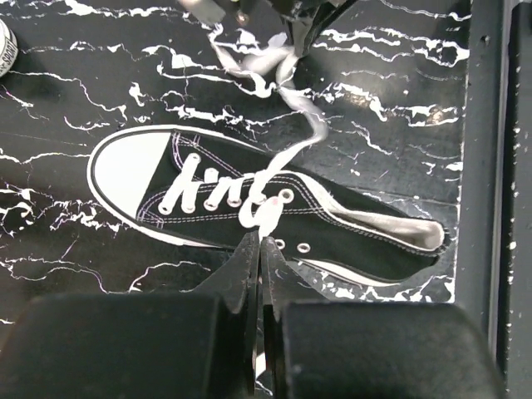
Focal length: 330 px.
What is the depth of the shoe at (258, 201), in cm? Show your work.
Physical span: about 24.0 cm
Edges: (88, 165), (443, 240)
Span in pixels = sqrt((443 - 88)^2 + (240 - 165)^2) = 363 px
Distance = focal length * physical span / span in pixels = 330 * 24.0 / 363 = 21.8 cm
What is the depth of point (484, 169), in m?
0.280
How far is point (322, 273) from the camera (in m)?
0.260
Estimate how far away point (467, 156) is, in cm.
27.9
